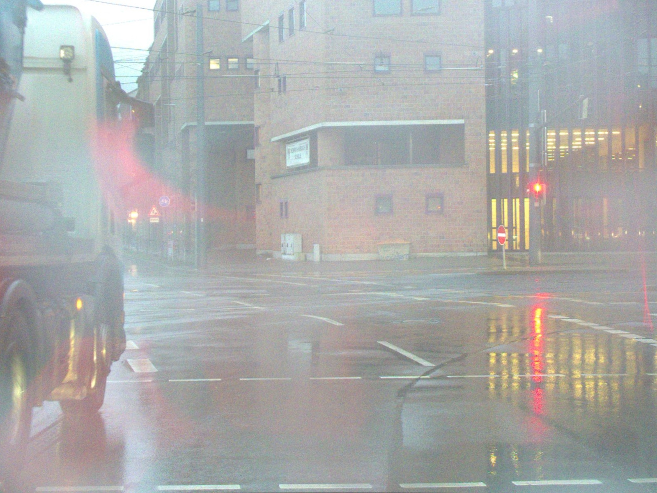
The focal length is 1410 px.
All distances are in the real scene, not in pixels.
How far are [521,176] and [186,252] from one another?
2156 centimetres

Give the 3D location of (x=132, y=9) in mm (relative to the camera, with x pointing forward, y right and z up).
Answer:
(10525, -1469, 1761)

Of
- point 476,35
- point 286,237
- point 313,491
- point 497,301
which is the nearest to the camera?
point 313,491

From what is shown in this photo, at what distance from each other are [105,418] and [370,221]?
184 ft

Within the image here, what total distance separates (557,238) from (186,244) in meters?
23.1

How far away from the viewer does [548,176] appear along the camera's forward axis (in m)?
58.2

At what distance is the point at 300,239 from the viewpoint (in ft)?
239

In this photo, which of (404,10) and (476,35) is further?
(404,10)

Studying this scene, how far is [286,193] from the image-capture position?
7789 cm

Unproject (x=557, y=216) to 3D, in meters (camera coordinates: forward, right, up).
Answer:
(65.28, 10.63, 1.37)

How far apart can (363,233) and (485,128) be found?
298 inches

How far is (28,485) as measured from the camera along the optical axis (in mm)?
8040

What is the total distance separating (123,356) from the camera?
11.6 metres

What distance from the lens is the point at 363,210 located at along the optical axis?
66.8 m

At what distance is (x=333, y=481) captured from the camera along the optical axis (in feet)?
26.9

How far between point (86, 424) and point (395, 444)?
93.8 inches

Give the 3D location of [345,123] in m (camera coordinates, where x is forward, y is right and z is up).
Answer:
(66.73, 0.83, 5.80)

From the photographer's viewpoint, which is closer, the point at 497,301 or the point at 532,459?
the point at 532,459

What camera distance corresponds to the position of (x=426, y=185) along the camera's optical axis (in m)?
66.6

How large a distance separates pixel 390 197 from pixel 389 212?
738 mm

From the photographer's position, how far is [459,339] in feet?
218

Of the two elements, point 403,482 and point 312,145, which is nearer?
point 403,482

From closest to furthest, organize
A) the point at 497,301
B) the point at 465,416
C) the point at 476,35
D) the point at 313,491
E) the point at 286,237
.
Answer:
the point at 313,491, the point at 465,416, the point at 497,301, the point at 476,35, the point at 286,237
